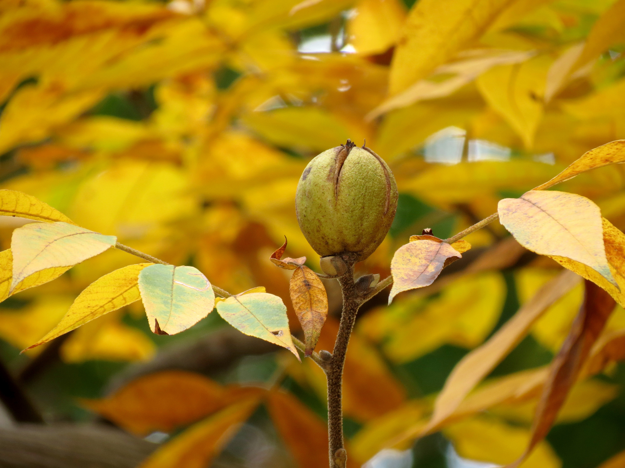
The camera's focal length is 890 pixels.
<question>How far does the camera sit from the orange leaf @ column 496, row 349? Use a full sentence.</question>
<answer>From where the picture was taken, the orange leaf @ column 496, row 349 is about 38.7 cm away.</answer>
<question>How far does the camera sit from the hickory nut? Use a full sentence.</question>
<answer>From where the picture was taken, the hickory nut is about 27.6 cm away.</answer>
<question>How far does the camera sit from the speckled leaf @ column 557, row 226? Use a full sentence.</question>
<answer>From where the picture was taken, the speckled leaf @ column 557, row 226 is about 24.6 cm away.</answer>
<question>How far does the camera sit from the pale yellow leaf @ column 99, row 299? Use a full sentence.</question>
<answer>From where the picture was taken, the pale yellow leaf @ column 99, row 299 is about 26.7 cm away.</answer>
